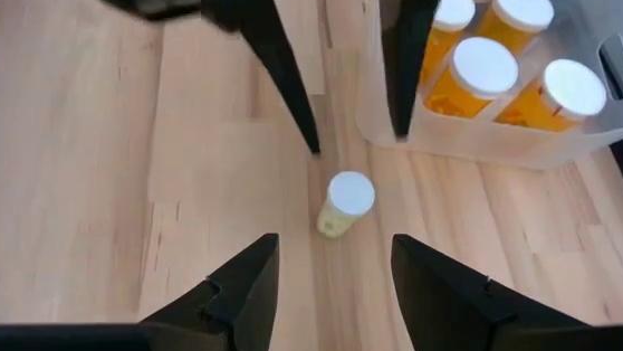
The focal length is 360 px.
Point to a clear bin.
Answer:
(576, 150)

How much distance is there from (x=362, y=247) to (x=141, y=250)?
14.3 centimetres

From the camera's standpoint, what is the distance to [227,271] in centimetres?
7.7

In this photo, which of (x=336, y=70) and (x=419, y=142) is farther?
(x=336, y=70)

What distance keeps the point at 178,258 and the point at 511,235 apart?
0.772ft

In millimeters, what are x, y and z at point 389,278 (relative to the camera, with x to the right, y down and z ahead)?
(51, 68, 237)

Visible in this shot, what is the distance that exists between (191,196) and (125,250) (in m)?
0.054

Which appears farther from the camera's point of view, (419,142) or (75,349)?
(419,142)

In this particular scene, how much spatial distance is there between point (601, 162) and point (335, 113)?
23.0cm

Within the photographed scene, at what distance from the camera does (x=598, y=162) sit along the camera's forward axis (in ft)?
1.001

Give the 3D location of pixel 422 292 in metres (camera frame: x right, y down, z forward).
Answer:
(0.026, 0.027, 0.084)

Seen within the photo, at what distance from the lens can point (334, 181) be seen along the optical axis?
19.5 cm

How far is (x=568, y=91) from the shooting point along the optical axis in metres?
0.236

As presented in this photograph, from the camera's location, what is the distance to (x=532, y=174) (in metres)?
0.291

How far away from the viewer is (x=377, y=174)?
272 millimetres

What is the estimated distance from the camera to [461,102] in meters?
0.247

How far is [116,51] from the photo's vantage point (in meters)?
0.298

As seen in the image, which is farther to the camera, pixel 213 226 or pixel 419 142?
pixel 419 142
